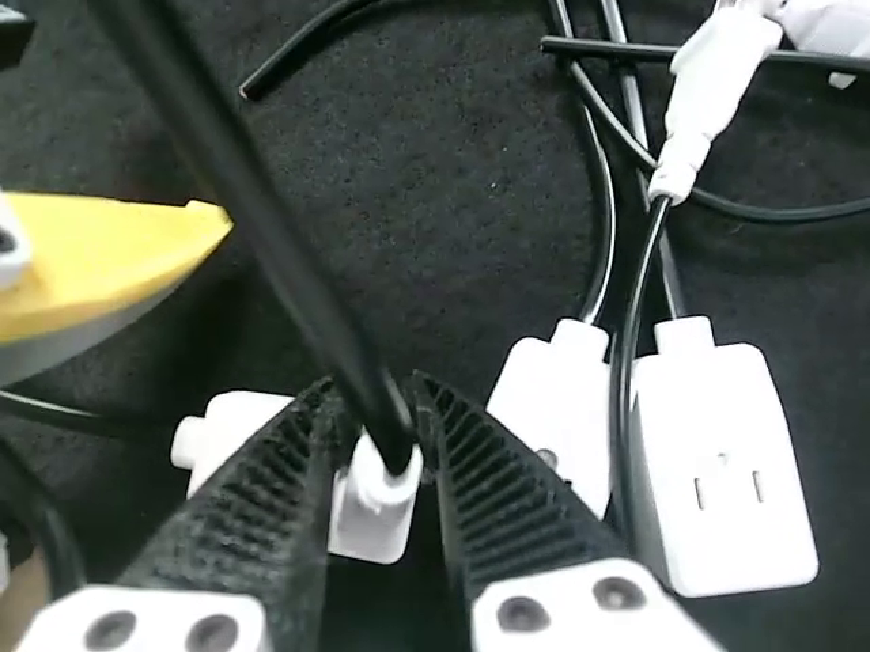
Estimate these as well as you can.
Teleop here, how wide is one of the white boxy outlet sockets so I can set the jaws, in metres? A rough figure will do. 0.03 m
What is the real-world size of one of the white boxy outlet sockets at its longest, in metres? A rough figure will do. 0.06 m
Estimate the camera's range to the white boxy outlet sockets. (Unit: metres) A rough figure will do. 0.13 m
